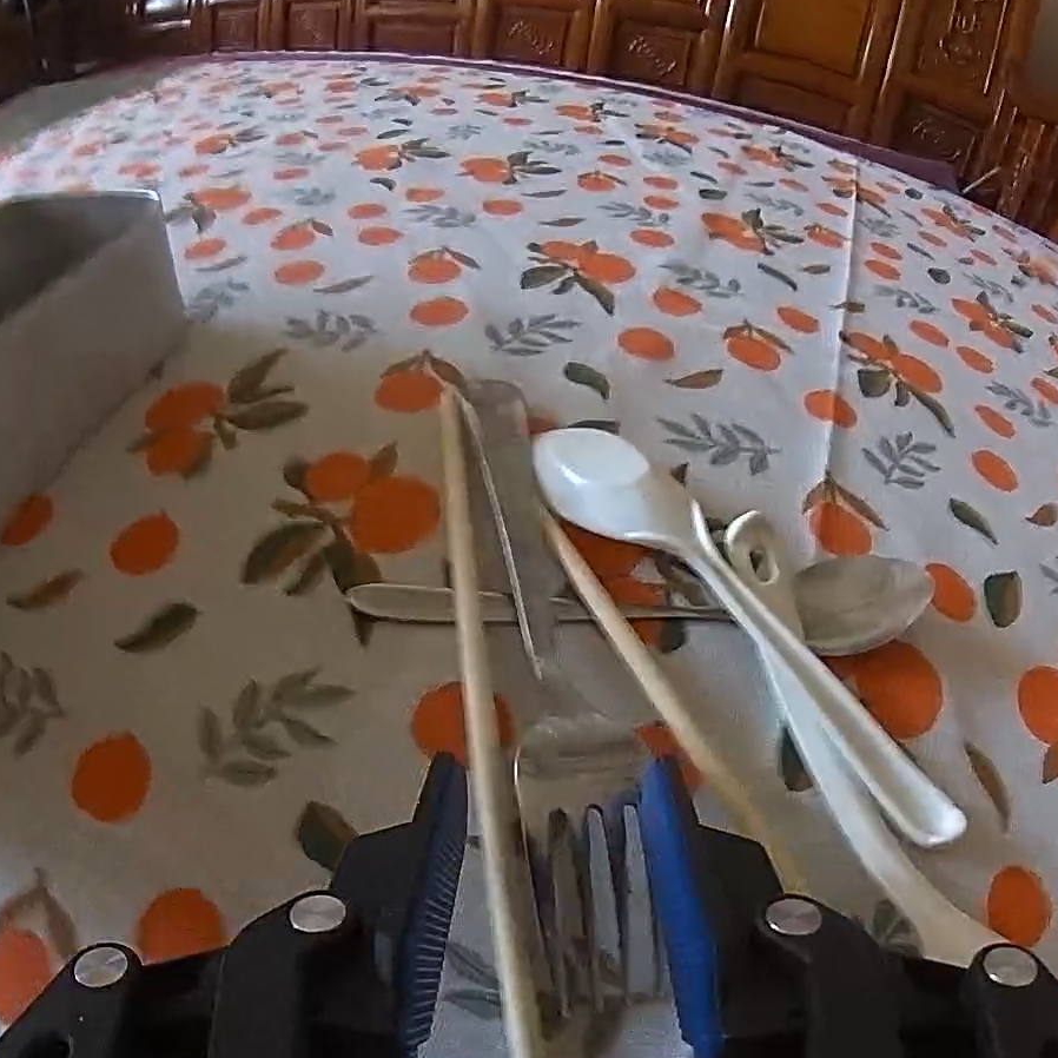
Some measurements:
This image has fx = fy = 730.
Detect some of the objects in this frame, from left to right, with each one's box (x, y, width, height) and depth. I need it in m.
metal spoon: [346, 556, 587, 100]; 0.174 m
metal fork: [465, 381, 184, 642]; 0.149 m
white plastic spoon: [534, 428, 430, 413]; 0.179 m
wooden chopstick: [541, 508, 265, 386]; 0.159 m
white plastic spoon: [723, 511, 243, 371]; 0.143 m

